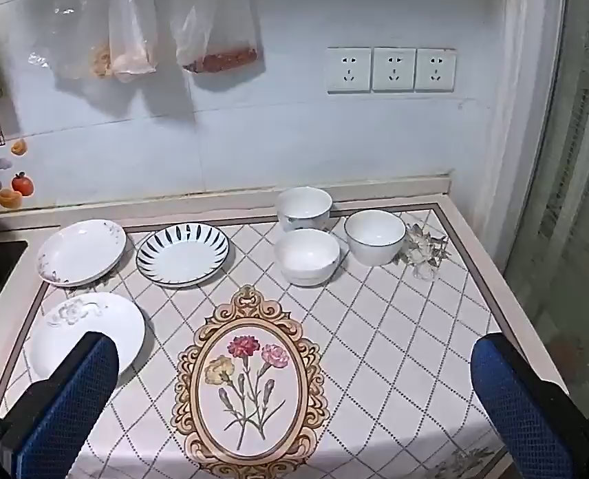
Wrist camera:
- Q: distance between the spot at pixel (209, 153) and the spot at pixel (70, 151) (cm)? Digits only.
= 31.0
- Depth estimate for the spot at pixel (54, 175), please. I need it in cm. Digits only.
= 84.2
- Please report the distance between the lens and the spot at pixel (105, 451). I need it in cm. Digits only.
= 48.3
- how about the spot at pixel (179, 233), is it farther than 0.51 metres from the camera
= Yes
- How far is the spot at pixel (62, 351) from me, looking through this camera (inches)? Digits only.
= 24.2
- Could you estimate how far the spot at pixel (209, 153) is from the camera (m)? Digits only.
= 0.852
